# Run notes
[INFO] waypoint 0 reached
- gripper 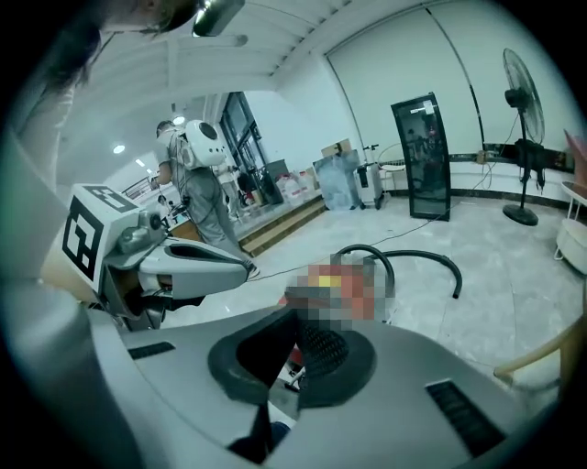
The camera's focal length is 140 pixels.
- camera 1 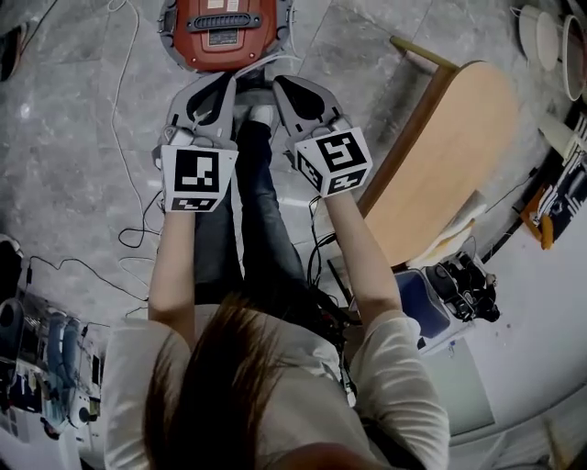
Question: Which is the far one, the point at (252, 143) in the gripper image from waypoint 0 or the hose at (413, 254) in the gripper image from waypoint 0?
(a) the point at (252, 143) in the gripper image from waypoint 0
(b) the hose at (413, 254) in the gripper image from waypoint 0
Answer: (a)

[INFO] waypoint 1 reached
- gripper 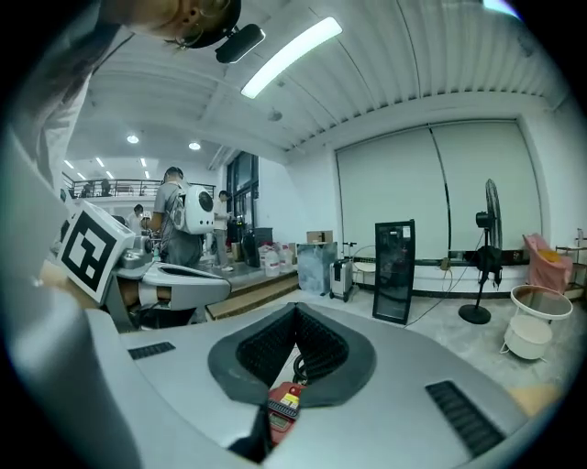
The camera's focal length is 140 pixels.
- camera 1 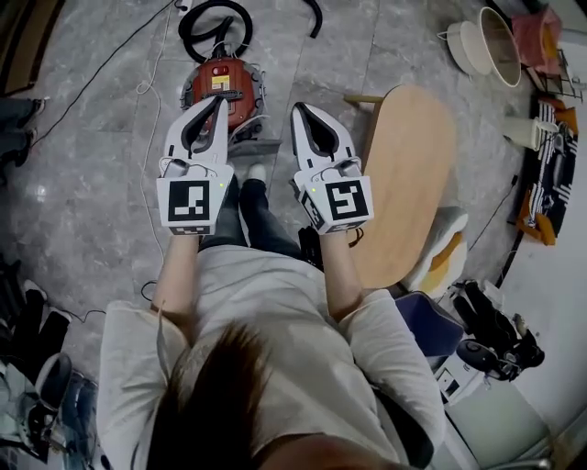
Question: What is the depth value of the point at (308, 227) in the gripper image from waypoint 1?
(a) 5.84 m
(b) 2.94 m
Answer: (b)

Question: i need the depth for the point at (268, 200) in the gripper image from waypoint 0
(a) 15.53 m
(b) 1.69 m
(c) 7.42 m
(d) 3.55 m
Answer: (d)

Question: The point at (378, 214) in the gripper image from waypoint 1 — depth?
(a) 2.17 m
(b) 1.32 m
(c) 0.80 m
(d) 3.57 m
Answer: (a)

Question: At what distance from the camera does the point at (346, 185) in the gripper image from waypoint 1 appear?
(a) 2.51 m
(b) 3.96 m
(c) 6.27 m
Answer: (a)

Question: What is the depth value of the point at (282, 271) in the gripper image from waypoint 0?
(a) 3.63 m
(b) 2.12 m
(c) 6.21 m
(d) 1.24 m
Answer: (d)

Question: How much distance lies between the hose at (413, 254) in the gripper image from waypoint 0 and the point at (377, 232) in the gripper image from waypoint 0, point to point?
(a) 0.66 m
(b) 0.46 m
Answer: (b)

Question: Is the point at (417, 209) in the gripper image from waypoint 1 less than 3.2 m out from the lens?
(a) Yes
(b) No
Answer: (a)

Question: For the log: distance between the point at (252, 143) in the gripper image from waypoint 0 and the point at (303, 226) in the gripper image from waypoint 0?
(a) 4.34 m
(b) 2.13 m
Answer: (a)

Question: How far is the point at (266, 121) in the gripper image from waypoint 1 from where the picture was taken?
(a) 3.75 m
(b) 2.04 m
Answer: (b)

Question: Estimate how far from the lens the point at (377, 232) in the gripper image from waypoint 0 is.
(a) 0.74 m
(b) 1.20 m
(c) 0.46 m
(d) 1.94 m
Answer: (b)

